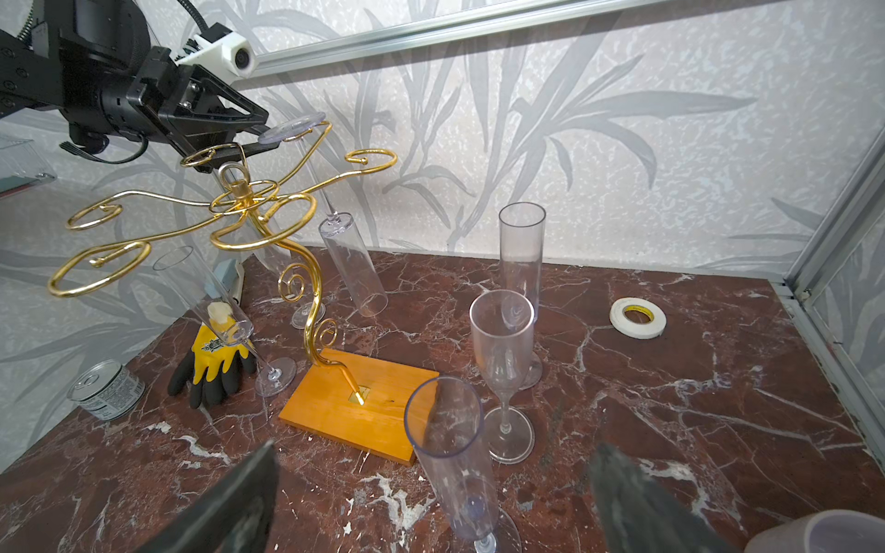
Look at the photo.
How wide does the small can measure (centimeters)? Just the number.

9.8

